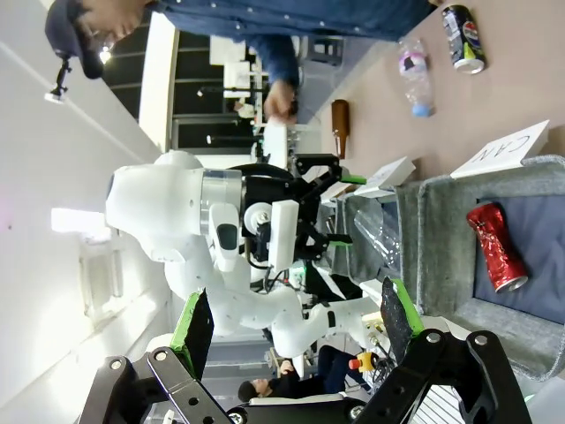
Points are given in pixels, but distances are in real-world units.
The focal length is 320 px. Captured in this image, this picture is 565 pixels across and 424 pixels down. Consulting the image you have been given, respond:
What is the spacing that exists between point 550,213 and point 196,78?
5.261 metres

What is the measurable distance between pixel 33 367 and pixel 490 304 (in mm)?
2286

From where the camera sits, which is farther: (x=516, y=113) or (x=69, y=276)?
(x=69, y=276)

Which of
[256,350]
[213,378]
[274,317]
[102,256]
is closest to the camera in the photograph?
[274,317]

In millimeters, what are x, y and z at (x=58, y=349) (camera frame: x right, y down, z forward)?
(-1603, 943, 1784)

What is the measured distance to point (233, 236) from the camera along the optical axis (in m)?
0.364

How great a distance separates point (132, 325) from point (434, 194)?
3.691 metres

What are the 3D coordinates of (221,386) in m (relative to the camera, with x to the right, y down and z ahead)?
(-0.894, 2.471, 4.242)

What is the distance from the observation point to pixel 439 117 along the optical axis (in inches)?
21.36

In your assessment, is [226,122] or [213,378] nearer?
[213,378]

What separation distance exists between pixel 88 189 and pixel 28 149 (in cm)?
98.3

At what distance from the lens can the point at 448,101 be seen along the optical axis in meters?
0.505

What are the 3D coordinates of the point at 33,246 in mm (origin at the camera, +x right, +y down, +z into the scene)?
(-1631, 185, 1664)

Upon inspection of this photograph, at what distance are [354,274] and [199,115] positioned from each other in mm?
4989

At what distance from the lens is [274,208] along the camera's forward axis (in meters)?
0.320

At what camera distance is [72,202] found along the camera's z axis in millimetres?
2264

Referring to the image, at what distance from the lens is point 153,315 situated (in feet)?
13.598

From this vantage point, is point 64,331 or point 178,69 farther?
point 178,69

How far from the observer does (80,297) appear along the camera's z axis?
2271mm

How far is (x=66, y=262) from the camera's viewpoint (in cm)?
211.4

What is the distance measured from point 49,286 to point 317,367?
2.131m

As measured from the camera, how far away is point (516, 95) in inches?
13.64

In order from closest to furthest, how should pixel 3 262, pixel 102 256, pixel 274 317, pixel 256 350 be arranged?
pixel 274 317 → pixel 3 262 → pixel 102 256 → pixel 256 350
